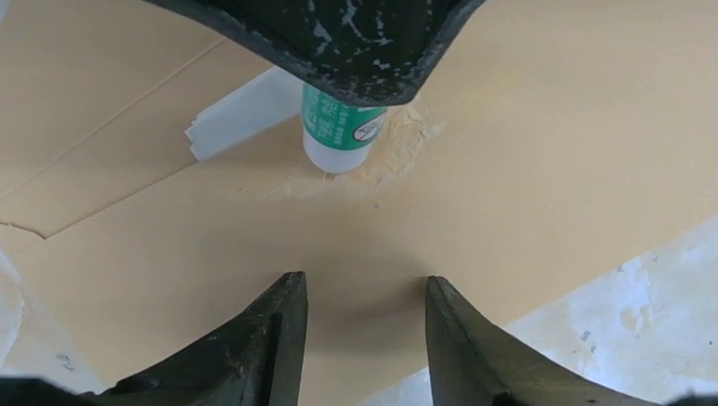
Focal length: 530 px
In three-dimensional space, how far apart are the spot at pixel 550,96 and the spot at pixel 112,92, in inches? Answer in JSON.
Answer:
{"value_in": 4.7}
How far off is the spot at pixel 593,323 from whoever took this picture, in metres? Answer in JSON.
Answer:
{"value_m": 0.150}
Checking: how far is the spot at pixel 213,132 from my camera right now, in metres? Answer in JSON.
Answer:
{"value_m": 0.149}
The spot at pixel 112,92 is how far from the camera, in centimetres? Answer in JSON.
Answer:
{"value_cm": 14.9}
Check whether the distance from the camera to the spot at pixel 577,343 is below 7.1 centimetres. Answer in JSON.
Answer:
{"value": false}
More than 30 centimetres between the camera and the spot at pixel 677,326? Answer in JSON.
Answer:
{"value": false}
